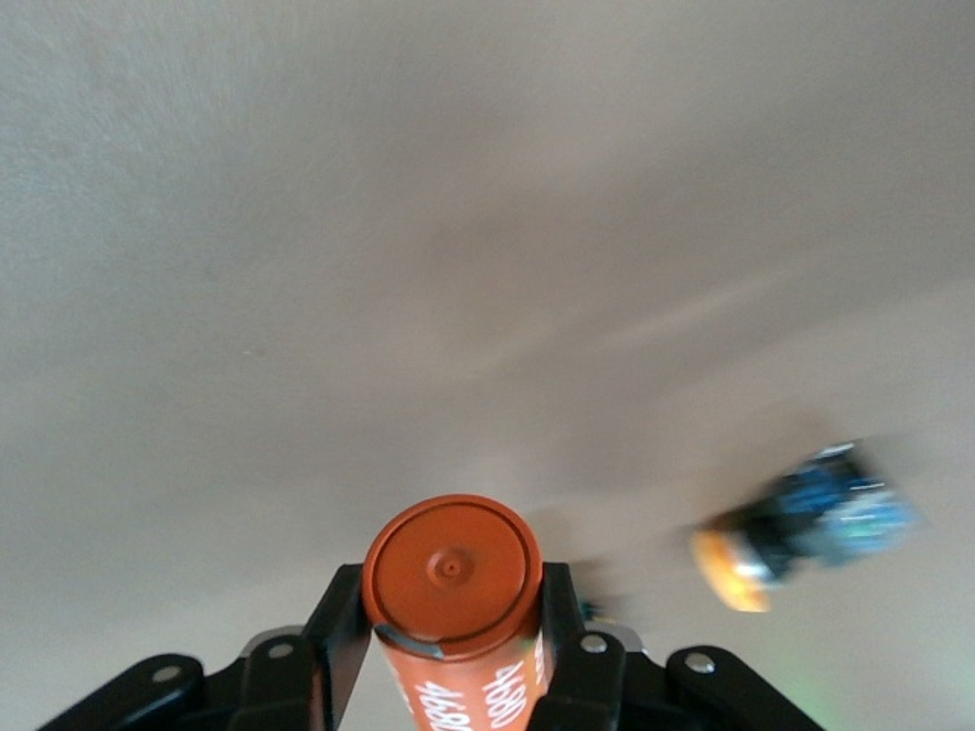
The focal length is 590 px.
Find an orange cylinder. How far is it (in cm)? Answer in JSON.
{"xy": [451, 571], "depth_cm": 14.2}
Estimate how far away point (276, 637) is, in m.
0.118
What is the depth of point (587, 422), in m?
0.231
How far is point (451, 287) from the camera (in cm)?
19.2
